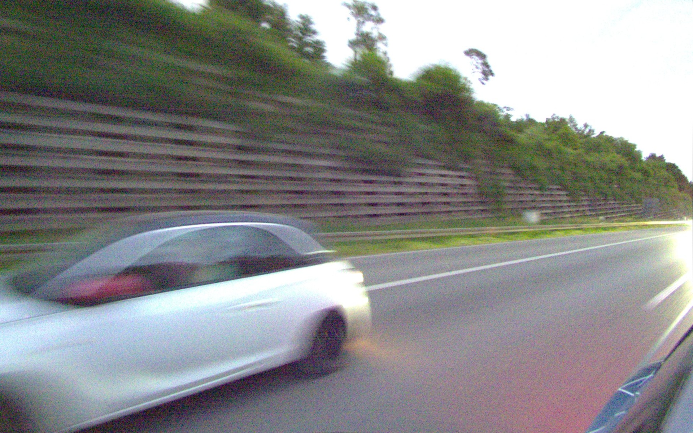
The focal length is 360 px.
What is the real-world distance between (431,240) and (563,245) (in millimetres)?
6097

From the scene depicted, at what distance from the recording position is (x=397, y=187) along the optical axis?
2083 cm

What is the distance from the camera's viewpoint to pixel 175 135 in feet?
43.5

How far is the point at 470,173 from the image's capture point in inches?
1039

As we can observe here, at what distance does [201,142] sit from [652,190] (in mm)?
86195

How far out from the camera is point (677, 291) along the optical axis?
22.4 ft

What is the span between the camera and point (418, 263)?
10305mm

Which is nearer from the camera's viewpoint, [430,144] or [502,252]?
[502,252]

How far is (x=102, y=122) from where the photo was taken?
11732mm

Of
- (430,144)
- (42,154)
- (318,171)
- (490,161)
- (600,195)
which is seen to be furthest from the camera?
(600,195)

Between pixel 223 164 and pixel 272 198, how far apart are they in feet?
8.01

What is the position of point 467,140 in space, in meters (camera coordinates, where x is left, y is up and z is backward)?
(-9.40, 5.19, -26.75)

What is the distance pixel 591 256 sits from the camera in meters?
12.3

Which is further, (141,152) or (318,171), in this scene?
(318,171)

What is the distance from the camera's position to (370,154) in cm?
1910

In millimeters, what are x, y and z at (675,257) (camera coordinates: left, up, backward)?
(-11572, -1499, -12429)

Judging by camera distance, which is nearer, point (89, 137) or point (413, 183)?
point (89, 137)

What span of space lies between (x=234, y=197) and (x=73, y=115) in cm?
568

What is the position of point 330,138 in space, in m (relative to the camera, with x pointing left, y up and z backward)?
(0.60, 3.61, -18.20)

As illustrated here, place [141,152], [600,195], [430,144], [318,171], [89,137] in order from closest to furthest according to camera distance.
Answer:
[89,137]
[141,152]
[318,171]
[430,144]
[600,195]

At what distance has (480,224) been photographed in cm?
2252

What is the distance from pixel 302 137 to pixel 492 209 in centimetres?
1759

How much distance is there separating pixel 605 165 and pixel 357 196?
159ft
